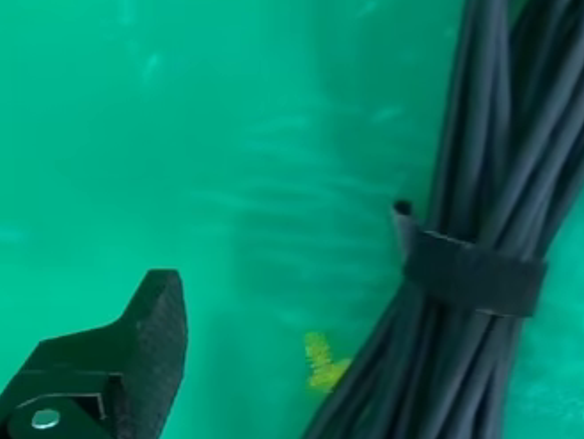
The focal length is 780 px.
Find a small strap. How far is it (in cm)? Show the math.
Position in the image: (476, 274)
Endpoints: (400, 242), (536, 302)
Span in the image = sqrt((536 - 400)^2 + (302 - 242)^2) = 149 px
True span: about 2.9 cm
Distance from the camera = focal length * true span / span in the image = 780 * 2.9 / 149 = 15.2 cm
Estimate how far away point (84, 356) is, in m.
0.124
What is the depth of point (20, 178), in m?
0.173
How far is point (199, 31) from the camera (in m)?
0.165
